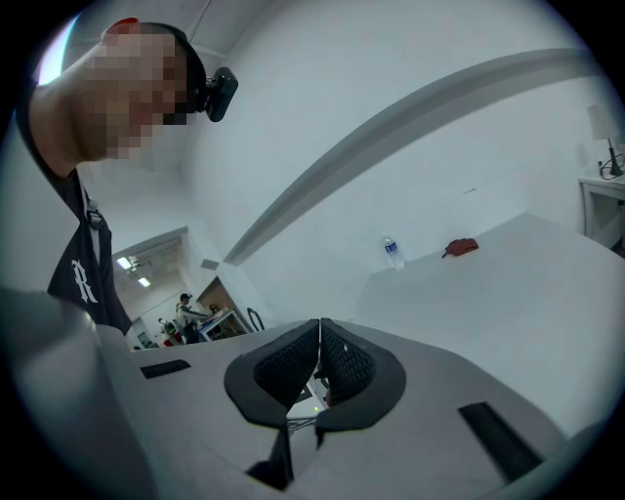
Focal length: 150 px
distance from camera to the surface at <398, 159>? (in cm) Depth: 57.6cm.
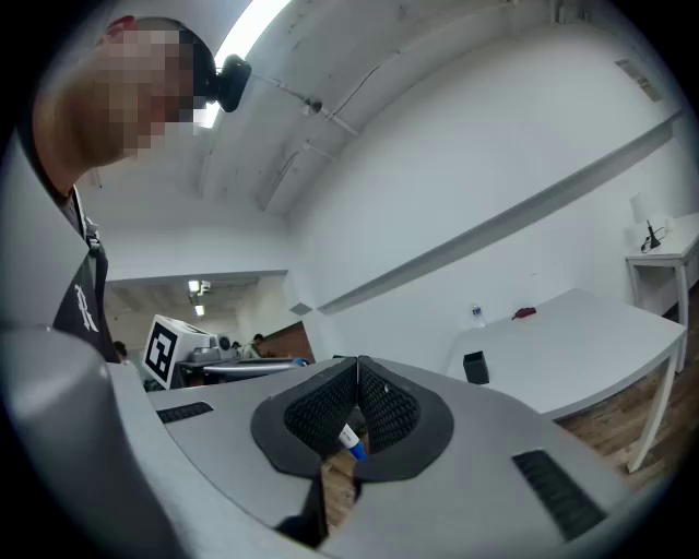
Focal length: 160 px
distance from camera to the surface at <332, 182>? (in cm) Depth: 168.5cm.
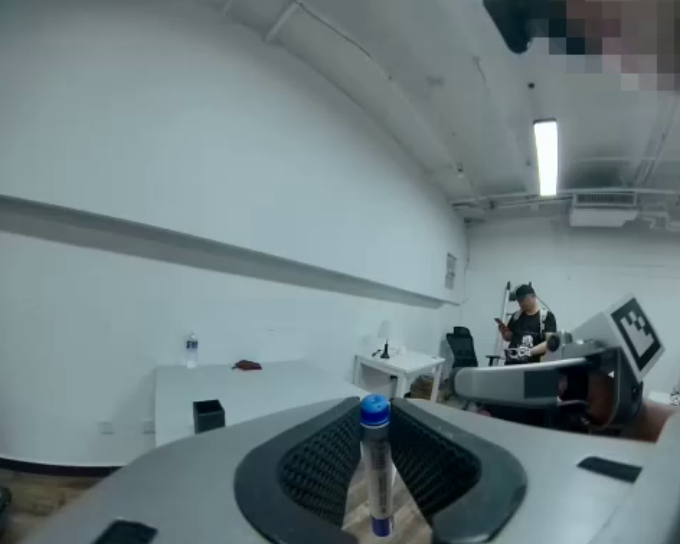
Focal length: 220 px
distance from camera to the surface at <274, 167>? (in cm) Depth: 121.9cm.
